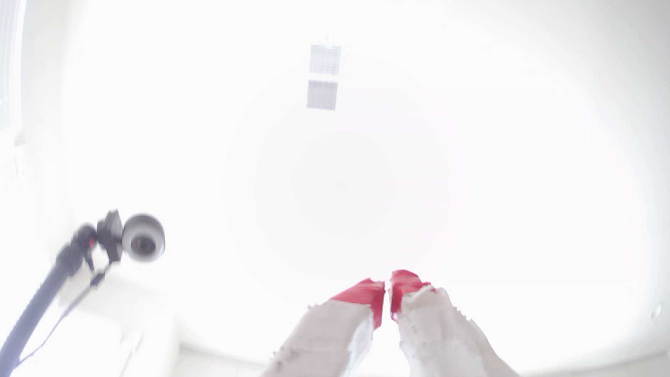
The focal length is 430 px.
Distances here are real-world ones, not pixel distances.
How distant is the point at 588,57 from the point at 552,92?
101 millimetres

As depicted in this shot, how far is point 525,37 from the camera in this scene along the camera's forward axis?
0.584m

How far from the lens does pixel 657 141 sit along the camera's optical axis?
621 millimetres

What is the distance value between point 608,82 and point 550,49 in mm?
130

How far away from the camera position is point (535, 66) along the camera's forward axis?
60.0cm

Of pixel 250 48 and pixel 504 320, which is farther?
pixel 504 320

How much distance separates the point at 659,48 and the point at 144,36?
3.114 ft

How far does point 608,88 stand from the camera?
0.596 m

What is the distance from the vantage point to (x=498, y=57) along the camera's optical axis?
0.602 metres

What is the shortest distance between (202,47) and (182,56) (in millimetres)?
40

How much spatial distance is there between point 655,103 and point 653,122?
0.039 meters

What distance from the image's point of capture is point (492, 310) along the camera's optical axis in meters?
0.772

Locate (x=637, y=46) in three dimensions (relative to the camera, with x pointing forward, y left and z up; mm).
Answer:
(556, -516, 275)

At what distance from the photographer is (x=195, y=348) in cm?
84.7

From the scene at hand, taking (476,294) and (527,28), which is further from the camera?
(476,294)

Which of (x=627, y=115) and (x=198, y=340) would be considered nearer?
(x=627, y=115)

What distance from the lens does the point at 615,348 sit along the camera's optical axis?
2.648ft

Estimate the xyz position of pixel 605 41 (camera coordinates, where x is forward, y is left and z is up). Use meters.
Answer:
(0.564, -0.436, 0.269)

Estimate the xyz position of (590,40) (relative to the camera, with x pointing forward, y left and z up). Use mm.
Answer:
(569, -402, 265)

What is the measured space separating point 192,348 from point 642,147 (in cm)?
102.8

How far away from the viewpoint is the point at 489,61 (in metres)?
0.606
